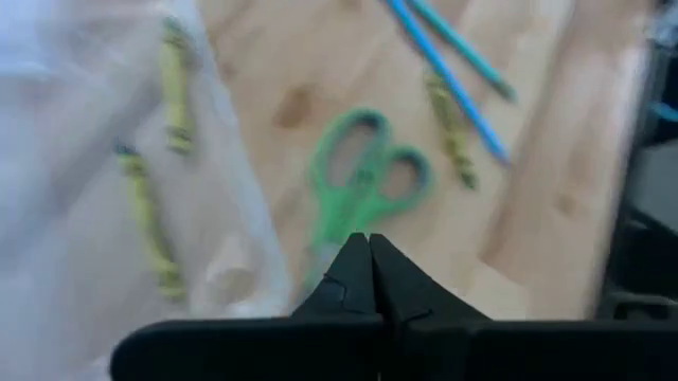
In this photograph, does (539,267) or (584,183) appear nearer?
(539,267)

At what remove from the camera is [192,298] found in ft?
0.585

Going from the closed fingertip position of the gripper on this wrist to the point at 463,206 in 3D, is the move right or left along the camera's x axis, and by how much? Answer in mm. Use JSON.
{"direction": "right", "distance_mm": 75}

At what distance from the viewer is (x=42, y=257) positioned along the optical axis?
6.53 inches

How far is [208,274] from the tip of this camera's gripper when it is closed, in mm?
113

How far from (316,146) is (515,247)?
6.14 inches

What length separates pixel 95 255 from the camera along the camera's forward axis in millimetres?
172

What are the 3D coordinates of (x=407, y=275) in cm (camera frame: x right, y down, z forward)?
(1.5, 1.8, 7.6)

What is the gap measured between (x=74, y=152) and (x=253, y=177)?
95 mm

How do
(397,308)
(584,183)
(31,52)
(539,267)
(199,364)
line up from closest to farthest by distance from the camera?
(199,364) < (397,308) < (31,52) < (539,267) < (584,183)

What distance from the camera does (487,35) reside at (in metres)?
0.293

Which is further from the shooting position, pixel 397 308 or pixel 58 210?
pixel 58 210

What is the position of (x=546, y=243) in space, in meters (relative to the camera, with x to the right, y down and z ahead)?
(0.150, 0.037, 0.249)

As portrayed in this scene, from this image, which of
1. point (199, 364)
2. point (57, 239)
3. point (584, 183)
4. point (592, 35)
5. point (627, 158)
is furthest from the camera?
point (592, 35)

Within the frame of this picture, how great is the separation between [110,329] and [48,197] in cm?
7.5

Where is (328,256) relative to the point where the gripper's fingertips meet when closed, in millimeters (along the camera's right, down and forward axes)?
(-17, 18, 89)

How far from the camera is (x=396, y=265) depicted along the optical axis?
0.082 metres

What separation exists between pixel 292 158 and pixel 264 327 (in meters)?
0.185

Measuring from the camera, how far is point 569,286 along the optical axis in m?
0.244

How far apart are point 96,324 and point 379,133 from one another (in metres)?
0.190

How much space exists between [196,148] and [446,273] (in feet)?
0.567

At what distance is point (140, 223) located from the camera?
0.596 ft

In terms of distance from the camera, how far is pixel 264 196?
204 millimetres

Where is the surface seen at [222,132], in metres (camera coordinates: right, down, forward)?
(-0.072, -0.037, 0.208)

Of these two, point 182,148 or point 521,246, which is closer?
point 182,148

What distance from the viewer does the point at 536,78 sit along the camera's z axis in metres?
0.295

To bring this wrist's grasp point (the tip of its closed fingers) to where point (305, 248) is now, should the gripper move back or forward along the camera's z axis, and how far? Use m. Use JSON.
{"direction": "forward", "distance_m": 0.092}
